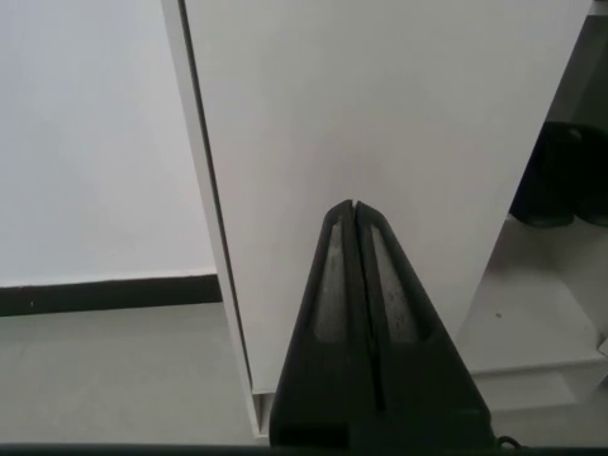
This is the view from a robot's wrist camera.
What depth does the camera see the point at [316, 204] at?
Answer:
Approximately 12 in.
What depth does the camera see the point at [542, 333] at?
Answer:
Approximately 23 in.
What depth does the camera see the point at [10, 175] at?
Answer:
Approximately 24 in.
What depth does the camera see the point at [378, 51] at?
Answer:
Approximately 10 in.
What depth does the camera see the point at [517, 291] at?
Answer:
Approximately 25 in.
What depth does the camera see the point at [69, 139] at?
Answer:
Approximately 23 in.
